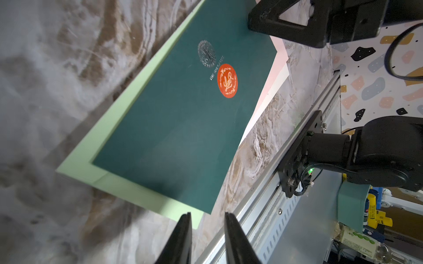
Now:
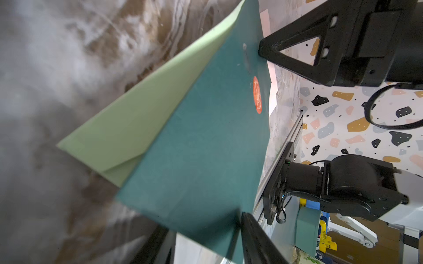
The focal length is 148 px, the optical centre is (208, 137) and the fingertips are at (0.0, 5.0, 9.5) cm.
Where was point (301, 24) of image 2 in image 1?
out of view
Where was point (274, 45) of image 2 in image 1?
[263, 14]
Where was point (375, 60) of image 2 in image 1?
[365, 7]
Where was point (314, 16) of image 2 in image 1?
out of view
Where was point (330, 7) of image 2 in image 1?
out of view
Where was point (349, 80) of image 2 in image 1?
[349, 34]
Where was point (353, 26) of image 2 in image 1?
out of view
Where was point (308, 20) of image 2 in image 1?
out of view
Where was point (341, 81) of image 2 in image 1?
[340, 37]
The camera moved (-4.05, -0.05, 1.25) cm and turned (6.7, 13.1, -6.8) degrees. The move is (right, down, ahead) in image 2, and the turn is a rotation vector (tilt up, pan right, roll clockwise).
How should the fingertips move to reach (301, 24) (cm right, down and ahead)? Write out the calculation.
In image 1: out of view, so can't triangulate
Depth ~ 13.7 cm
Right of the camera ~ 8.6 cm
Down from the camera ~ -9.8 cm
Offset = (right, down, depth) - fingertips = (8.6, -9.8, 13.7) - (0.0, 5.0, 9.5) = (8.6, -14.8, 4.2) cm
Between the fingers? no
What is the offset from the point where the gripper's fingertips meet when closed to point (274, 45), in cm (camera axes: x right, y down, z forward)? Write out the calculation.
In image 1: (263, 14)
Lens distortion: small
Corrected for the turn = (263, 14) rotated by (-6.7, -13.1, 6.8) degrees = (235, 51)
Disparity in x = 235 - 274 = -39 px
Pixels from centre = 235 - 208 = 27 px
Depth = (focal length * move right - pixels from centre * move ahead) / disparity = (148 * (-4.05) - 27 * 1.25) / (-39) = (-599.4 - 33.75) / (-39) = -633.15 / (-39) = 16.2 cm
Right of the camera ~ 7.2 cm
Down from the camera ~ -9.4 cm
Offset = (right, down, depth) - fingertips = (7.2, -9.4, 16.2) - (0.0, 5.0, 9.5) = (7.2, -14.4, 6.7) cm
Between the fingers? no
